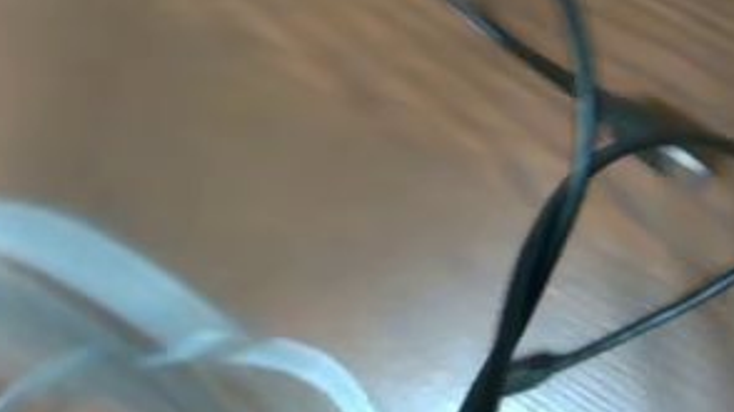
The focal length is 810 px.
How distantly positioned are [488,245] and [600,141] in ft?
0.196

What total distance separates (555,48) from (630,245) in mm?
83

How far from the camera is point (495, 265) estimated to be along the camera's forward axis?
32.0 centimetres

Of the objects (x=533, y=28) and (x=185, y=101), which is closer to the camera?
(x=533, y=28)

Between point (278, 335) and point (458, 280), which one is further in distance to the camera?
point (278, 335)

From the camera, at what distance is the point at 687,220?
0.283 meters

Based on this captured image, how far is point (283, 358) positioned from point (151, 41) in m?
0.184

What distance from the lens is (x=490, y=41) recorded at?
0.330 metres

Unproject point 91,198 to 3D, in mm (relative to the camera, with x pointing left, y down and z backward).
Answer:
(149, -4, -445)

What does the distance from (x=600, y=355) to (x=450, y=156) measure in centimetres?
10.0

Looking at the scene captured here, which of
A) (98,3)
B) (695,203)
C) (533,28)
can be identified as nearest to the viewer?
(695,203)

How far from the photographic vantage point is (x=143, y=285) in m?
0.419

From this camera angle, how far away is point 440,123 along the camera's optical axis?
1.111ft

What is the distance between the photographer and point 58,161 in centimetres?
46.2

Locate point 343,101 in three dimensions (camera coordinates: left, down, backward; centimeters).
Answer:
(1.0, -4.7, -36.6)

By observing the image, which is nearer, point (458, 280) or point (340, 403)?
point (458, 280)

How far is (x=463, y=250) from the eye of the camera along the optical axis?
0.328m

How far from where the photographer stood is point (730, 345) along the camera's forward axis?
10.71 inches

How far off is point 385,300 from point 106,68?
216 millimetres

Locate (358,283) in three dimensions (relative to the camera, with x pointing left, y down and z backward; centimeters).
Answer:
(0.3, 3.4, -35.2)

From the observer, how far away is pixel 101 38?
0.454 meters

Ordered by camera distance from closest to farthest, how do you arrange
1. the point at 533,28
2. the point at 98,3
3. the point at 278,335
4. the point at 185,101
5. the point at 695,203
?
the point at 695,203 → the point at 533,28 → the point at 278,335 → the point at 185,101 → the point at 98,3

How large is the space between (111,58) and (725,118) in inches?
12.47
